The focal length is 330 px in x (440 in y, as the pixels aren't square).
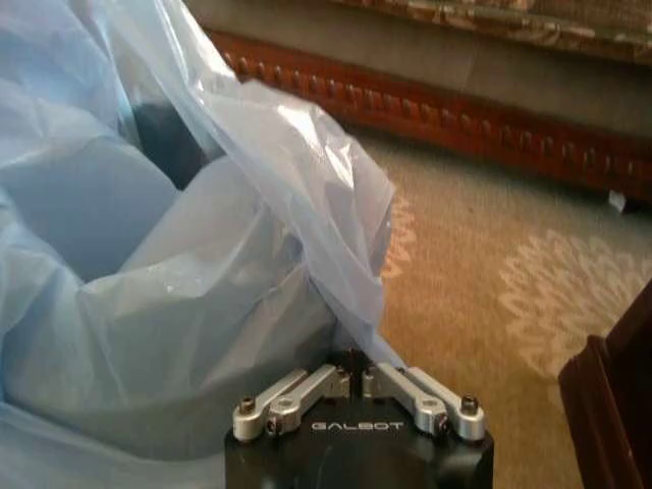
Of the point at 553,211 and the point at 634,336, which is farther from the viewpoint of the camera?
the point at 553,211

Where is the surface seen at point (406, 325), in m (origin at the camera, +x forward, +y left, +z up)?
(0.502, -0.117, -0.086)

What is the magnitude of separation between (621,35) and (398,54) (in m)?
0.337

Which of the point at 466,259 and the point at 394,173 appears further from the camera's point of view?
the point at 394,173

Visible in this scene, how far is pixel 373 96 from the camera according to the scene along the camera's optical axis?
68.3 centimetres

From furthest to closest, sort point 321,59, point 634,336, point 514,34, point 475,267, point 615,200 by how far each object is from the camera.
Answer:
1. point 615,200
2. point 321,59
3. point 475,267
4. point 514,34
5. point 634,336

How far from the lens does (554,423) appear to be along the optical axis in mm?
429

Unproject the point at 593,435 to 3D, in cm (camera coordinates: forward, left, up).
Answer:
(38.7, -31.0, -16.4)

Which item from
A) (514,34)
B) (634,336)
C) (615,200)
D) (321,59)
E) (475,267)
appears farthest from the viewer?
(615,200)

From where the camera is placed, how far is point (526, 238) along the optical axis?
0.662 m

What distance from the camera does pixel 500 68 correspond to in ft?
2.011

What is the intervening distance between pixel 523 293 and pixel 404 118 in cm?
33.6

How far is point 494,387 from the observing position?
0.452m

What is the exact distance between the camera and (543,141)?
0.646 m

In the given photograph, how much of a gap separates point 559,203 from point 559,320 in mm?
311

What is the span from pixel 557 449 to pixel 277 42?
70.6 cm

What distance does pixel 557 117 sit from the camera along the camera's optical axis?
629 mm

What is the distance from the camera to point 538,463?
1.305ft

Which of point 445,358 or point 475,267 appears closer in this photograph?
point 445,358

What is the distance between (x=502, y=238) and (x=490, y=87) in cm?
22.1

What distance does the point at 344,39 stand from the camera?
0.658 m

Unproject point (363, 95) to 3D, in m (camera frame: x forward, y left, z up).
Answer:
(0.688, -0.070, 0.239)

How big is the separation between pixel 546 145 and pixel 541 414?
40.9 centimetres
